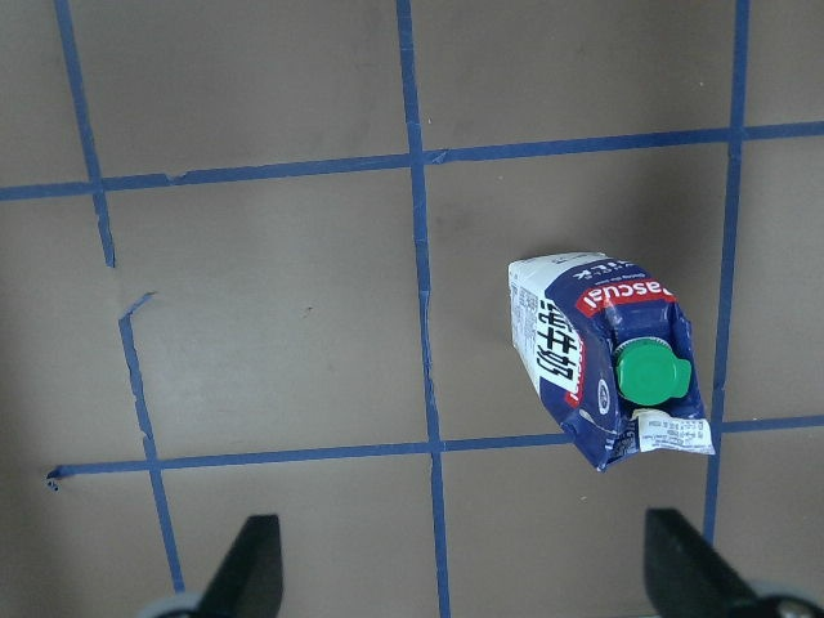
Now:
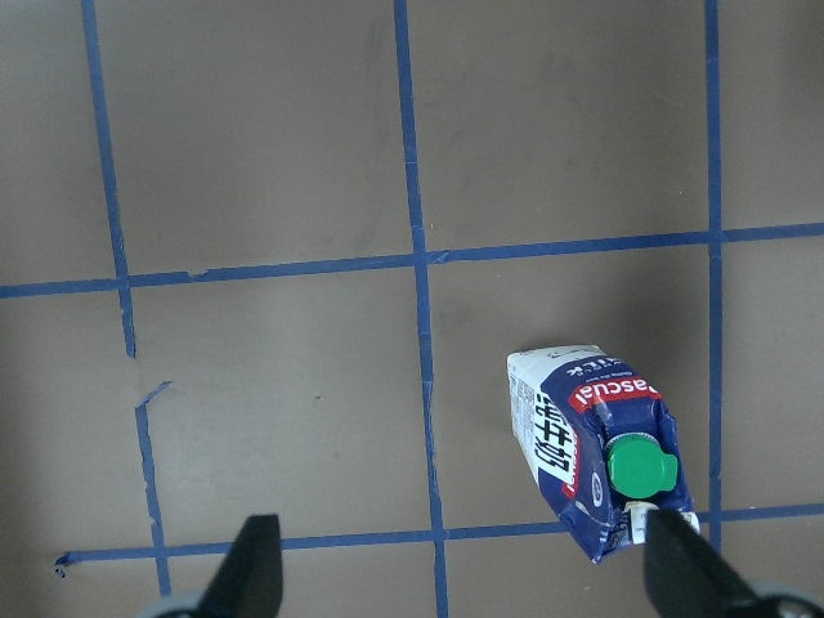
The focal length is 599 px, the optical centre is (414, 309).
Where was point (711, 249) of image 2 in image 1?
[731, 147]
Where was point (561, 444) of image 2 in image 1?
[566, 352]
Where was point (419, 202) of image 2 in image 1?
[415, 95]
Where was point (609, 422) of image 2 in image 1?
[619, 327]
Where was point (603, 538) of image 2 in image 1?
[608, 446]
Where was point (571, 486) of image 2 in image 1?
[574, 394]
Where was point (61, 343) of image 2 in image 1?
[35, 252]
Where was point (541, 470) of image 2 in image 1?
[543, 379]
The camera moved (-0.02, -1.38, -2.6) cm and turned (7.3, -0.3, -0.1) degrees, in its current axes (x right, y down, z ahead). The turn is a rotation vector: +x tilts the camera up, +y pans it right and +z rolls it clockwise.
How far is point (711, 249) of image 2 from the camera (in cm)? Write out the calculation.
In image 1: (731, 147)
Lens distortion: small
With the camera's turn undone = (731, 147) rotated by (-7.3, 0.3, 0.1) degrees = (727, 227)
Disparity in y = 227 - 249 = -22 px
Pixels from centre = 227 - 309 = -82 px
Depth = (focal length * move down - pixels from centre * move ahead) / disparity = (599 * (-1.38) - (-82) * (-2.6)) / (-22) = (-826.62 - 213.2) / (-22) = -1039.82 / (-22) = 47.3 cm
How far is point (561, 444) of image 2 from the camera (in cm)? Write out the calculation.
In image 1: (566, 352)
Lens distortion: small
With the camera's turn undone = (566, 352) rotated by (-7.3, 0.3, 0.1) degrees = (572, 430)
Disparity in y = 430 - 444 = -14 px
Pixels from centre = 430 - 309 = 121 px
Depth = (focal length * move down - pixels from centre * move ahead) / disparity = (599 * (-1.38) - 121 * (-2.6)) / (-14) = (-826.62 - (-314.6)) / (-14) = -512.02 / (-14) = 36.6 cm
